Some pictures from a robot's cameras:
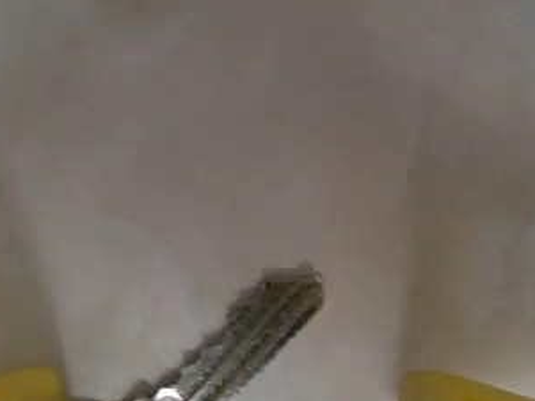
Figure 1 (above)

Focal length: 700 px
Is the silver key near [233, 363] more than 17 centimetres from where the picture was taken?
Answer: No
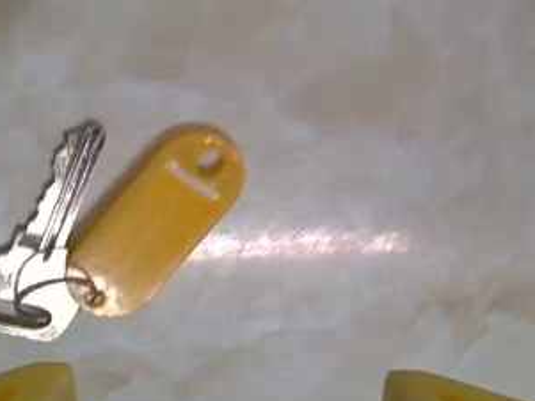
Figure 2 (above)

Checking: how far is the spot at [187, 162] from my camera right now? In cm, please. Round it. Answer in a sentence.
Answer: The camera is 15 centimetres from the spot at [187, 162].
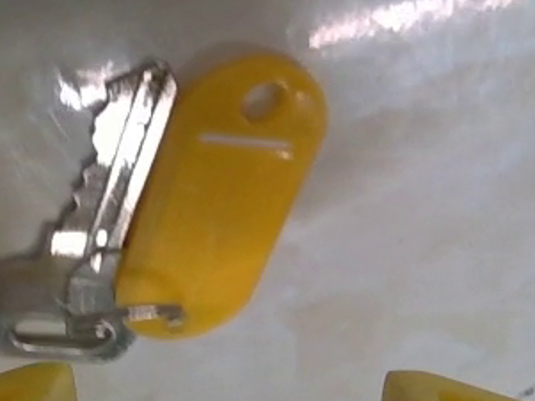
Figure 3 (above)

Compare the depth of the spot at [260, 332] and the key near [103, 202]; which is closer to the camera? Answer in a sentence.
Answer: It looks like the key near [103, 202] is nearer.
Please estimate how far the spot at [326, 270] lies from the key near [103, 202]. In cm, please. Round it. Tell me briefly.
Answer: Close to 4 centimetres.
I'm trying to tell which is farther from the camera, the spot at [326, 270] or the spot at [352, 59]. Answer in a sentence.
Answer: It would be the spot at [326, 270].
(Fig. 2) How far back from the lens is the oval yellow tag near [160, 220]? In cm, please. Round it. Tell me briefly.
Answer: 15 centimetres or so.
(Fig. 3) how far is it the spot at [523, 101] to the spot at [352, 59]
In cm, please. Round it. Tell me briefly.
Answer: 3 centimetres
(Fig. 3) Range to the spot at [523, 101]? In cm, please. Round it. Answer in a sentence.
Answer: The spot at [523, 101] sits about 11 centimetres away.
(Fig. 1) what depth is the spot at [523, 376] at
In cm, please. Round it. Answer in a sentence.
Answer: I'd say 10 centimetres.
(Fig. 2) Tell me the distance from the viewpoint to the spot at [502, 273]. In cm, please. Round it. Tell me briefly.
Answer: Somewhere near 20 centimetres.
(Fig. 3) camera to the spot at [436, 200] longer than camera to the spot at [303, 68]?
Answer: Yes
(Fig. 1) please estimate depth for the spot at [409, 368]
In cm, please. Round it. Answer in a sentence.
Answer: The camera is 10 centimetres from the spot at [409, 368].
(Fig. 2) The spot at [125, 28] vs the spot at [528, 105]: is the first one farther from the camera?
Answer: No
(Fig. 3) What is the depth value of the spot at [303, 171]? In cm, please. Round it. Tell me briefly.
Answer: Approximately 10 centimetres.
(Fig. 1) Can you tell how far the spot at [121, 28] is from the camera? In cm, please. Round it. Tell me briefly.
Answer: Maybe 8 centimetres.
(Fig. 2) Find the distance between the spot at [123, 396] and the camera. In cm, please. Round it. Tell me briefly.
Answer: Somewhere near 18 centimetres.
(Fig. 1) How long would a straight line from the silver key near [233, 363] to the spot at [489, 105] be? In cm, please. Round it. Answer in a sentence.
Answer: The distance is about 5 centimetres.
